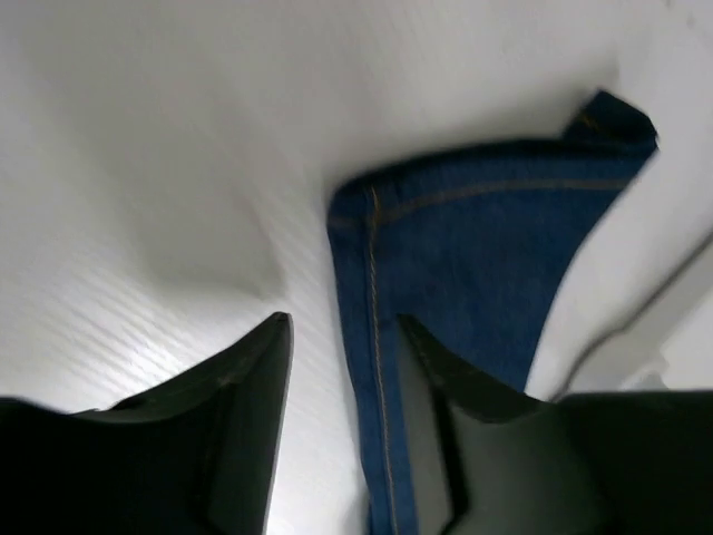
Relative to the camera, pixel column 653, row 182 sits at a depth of 9 in.
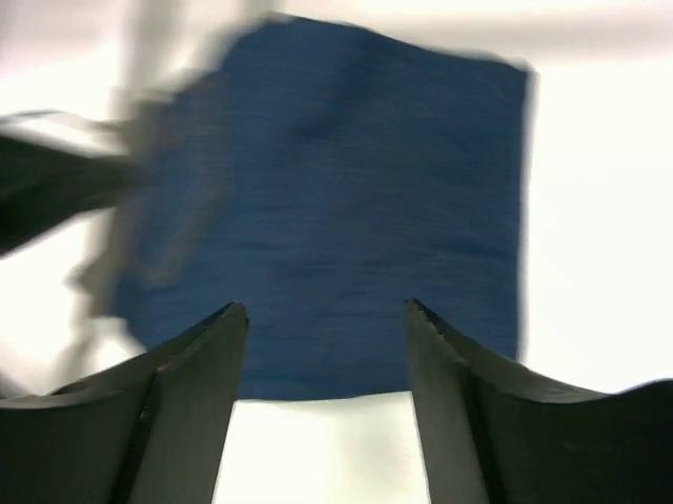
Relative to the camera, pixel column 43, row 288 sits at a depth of 21 in.
